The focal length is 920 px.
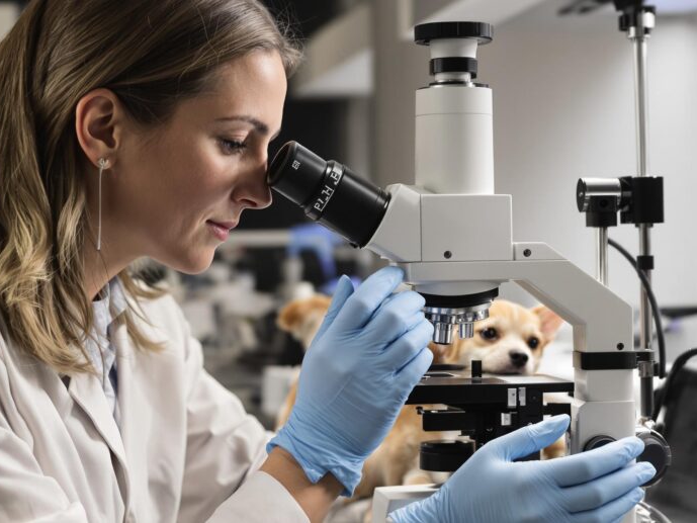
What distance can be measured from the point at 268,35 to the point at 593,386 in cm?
54

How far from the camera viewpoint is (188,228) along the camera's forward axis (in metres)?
1.06

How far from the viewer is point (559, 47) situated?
5.03 feet

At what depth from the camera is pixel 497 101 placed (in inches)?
39.5

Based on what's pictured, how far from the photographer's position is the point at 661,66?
1.69 m

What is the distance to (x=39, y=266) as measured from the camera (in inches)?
39.3

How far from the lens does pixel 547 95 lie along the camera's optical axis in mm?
1459

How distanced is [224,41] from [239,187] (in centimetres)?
17

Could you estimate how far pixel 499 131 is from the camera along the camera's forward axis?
41.1 inches

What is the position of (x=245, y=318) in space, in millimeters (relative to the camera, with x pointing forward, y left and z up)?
(3345, 375, -206)

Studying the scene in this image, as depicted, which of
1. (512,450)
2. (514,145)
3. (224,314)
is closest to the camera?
(512,450)

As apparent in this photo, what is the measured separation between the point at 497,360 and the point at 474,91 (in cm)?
36

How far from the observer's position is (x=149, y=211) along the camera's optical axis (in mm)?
1064

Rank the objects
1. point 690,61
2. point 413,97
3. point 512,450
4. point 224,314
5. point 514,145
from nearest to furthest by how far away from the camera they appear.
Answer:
point 512,450 < point 413,97 < point 514,145 < point 690,61 < point 224,314

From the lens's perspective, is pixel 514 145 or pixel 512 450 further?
pixel 514 145

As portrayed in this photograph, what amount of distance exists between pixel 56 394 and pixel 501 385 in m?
0.52

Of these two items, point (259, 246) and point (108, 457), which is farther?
point (259, 246)

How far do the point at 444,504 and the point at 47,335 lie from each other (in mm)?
477

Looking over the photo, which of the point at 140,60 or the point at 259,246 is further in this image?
the point at 259,246

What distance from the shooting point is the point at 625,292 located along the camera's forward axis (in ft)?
4.13

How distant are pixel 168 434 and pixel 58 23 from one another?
1.90ft

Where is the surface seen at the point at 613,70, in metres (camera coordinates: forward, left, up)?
(1.49, -0.42, 0.30)

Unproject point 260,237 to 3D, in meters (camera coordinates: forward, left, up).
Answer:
(3.69, 0.35, 0.10)
